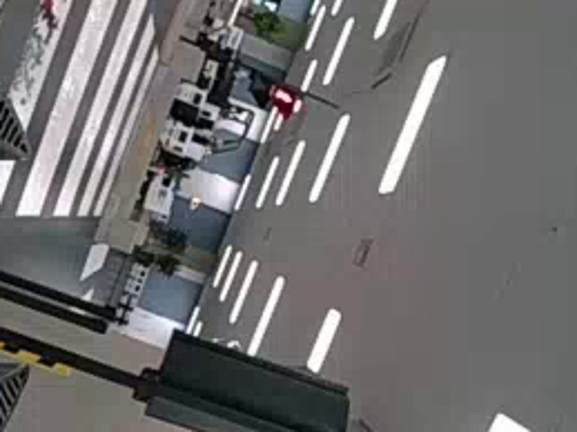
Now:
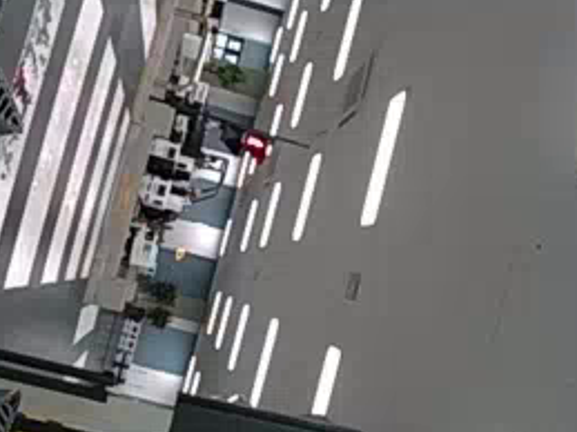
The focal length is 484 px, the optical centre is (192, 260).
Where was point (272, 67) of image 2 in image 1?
[312, 19]
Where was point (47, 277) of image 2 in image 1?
[60, 209]
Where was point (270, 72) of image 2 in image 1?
[309, 24]
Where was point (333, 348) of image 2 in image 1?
[333, 311]
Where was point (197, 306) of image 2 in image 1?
[206, 257]
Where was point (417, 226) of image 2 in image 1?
[436, 198]
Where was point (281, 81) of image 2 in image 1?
[319, 34]
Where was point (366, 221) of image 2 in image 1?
[385, 189]
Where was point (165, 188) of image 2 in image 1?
[187, 135]
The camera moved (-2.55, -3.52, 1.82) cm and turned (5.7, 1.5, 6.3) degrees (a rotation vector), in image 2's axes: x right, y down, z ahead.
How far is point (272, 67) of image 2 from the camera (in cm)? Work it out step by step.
Match in image 1: (312, 19)
Lens distortion: small
Corrected for the turn = (312, 19) rotated by (-5.7, -1.5, -6.3) degrees = (271, 67)
Parallax in x = 271 - 272 = -1 px, too small to triangulate
Depth ~ 1001.1 cm
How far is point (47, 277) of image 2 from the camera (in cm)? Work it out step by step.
Match in image 1: (60, 209)
Lens distortion: small
Corrected for the turn = (60, 209) rotated by (-5.7, -1.5, -6.3) degrees = (45, 273)
Parallax in y = 273 - 277 = -4 px, too small to triangulate
Depth ~ 399.3 cm
